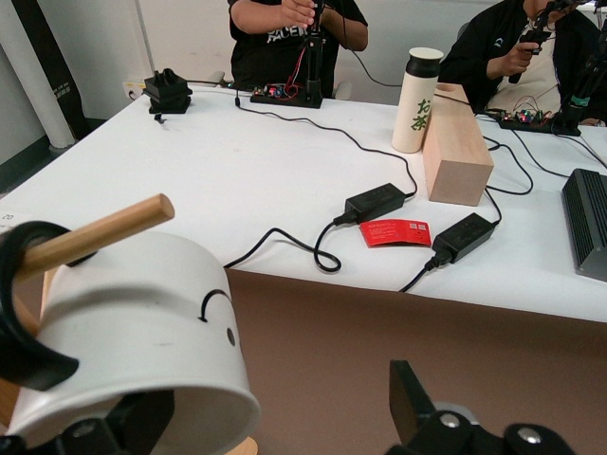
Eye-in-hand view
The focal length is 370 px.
The spot at pixel <75, 64> is at a depth of 2.003 m.
The distance between the lens and the spot at pixel <368, 291> is 0.523 m.
The spot at pixel <214, 340> appears at a camera distance of 0.155 m.
Looking through the camera, the spot at pixel <498, 332> is about 0.481 m away.
The picture puts the spot at pixel <205, 345> at a depth of 0.149 m.
The camera is separated from the spot at pixel <342, 159> by 0.803 m.
From where the picture was taken, the spot at pixel <27, 68> is about 1.710 m away.
